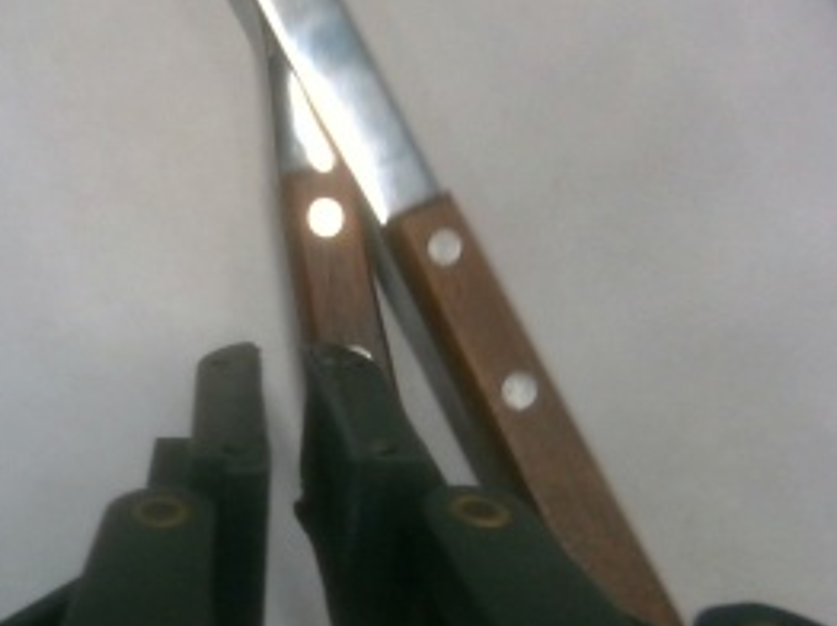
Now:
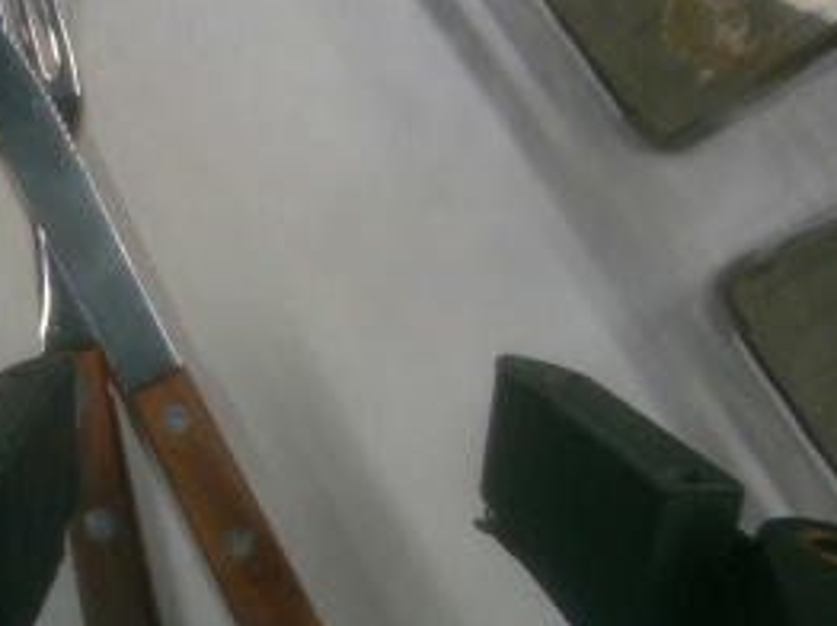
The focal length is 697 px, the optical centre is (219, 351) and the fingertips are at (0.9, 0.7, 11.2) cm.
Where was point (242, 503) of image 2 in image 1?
[524, 343]
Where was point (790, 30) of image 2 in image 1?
out of view
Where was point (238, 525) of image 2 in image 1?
[519, 368]
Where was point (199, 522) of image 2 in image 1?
[474, 360]
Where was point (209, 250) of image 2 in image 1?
[461, 77]
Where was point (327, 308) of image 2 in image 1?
[598, 147]
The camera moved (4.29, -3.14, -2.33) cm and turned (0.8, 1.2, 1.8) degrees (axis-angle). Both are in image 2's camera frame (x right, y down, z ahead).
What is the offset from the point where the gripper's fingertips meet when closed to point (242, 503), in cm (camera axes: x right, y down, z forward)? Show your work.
In image 1: (524, 343)
Lens distortion: small
With the camera's turn undone = (524, 343) rotated by (-0.8, -1.2, -1.8) degrees = (506, 343)
Disparity in x = 506 - 242 = 264 px
Pixels from centre = 506 - 219 = 287 px
Depth = (focal length · move right - pixels from centre · move ahead) / disparity = (697 · 4.29 - 287 · (-2.33)) / 264 = (2990.13 - (-668.71)) / 264 = 3658.84 / 264 = 13.9 cm
Right of the camera = (x - centre x) · depth / focal length = (242 - 219) · 13.9 / 697 = 0.5 cm
Down from the camera = (y - centre y) · depth / focal length = (503 - 351) · 13.9 / 697 = 3.0 cm
From the fingertips = (right, down, depth) - fingertips = (0.5, 3.0, 13.9) - (0.9, 0.7, 11.2) = (-0.4, 2.3, 2.7) cm
Between the fingers? no
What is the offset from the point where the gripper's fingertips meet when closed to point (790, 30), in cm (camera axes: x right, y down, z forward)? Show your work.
In image 1: out of view, so can't triangulate
Depth by eye ≈ 15.7 cm
Right of the camera ≈ 13.0 cm
Down from the camera ≈ -7.3 cm
From the fingertips = (right, down, depth) - fingertips = (13.0, -7.3, 15.7) - (0.9, 0.7, 11.2) = (12.1, -8.0, 4.5) cm
Between the fingers? no
